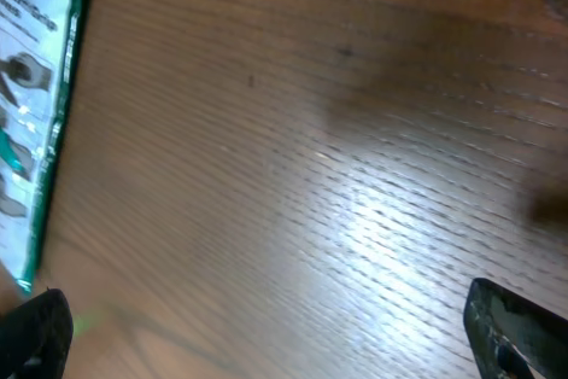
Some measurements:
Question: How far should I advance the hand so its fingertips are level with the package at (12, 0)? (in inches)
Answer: 5.5 in ahead.

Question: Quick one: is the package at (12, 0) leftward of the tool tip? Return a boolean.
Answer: True

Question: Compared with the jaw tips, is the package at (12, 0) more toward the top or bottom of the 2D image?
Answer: The package at (12, 0) is closer to the top edge than the jaw tips.

